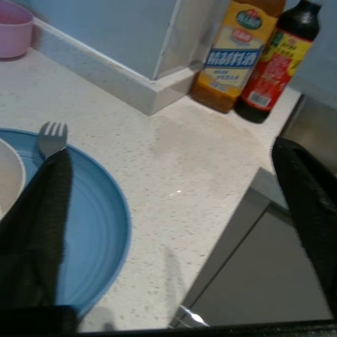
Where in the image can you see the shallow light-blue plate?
(95, 227)

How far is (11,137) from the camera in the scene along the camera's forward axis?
287mm

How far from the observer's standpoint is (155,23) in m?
0.39

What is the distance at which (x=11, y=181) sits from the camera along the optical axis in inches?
9.43

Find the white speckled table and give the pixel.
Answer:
[158, 155]

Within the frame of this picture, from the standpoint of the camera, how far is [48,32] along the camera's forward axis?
0.46m

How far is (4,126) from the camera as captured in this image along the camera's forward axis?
0.33 m

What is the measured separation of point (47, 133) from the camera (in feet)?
1.03

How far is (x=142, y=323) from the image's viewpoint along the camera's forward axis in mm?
214

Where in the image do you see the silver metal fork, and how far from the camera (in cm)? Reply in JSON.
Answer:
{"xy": [52, 139], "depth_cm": 29.9}

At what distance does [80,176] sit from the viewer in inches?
11.30
